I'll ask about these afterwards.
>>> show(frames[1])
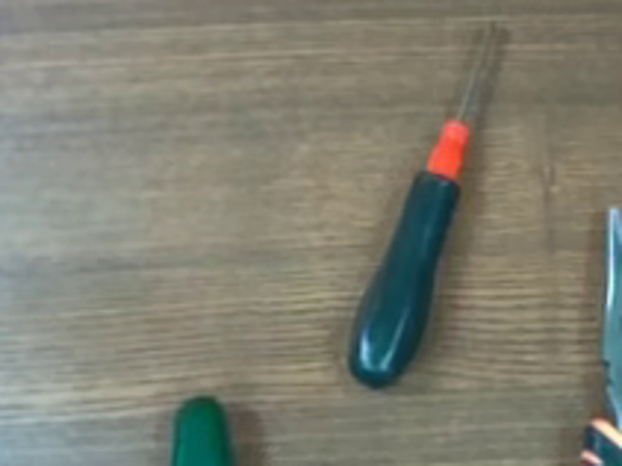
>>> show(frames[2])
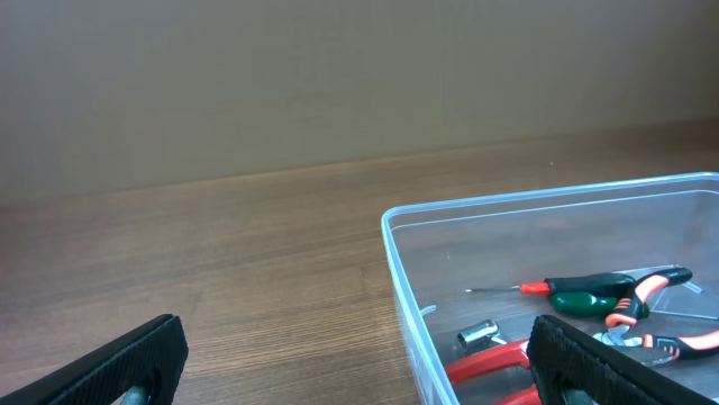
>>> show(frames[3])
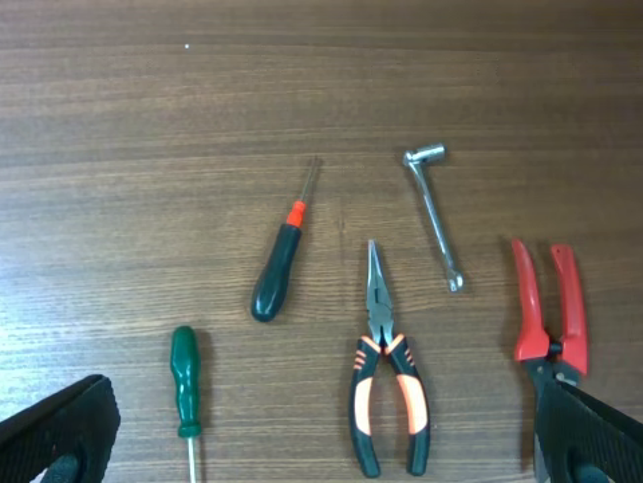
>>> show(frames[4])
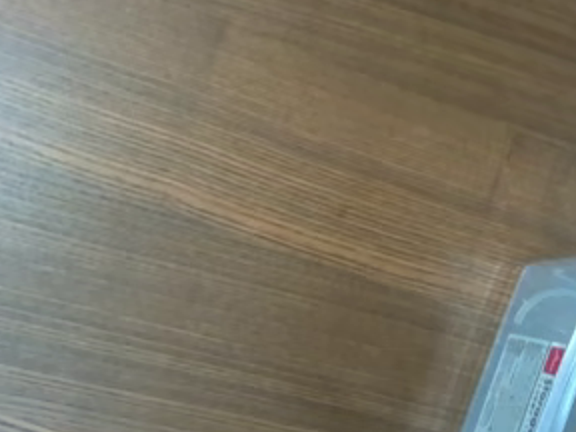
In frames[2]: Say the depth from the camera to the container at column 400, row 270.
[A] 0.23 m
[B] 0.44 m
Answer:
A
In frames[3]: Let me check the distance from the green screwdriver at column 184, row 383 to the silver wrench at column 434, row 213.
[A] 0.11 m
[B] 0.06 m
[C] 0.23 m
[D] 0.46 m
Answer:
C
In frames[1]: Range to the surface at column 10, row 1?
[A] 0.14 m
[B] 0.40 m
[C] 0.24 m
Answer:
B
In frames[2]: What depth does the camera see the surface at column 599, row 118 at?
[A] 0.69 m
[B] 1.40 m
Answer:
A
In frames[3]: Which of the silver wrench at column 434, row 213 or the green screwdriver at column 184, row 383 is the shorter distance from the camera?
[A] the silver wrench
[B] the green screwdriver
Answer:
B
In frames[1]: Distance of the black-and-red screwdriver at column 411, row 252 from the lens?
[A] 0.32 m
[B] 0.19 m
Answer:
A
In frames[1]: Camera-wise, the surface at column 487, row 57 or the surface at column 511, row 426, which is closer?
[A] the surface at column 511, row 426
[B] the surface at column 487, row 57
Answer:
A
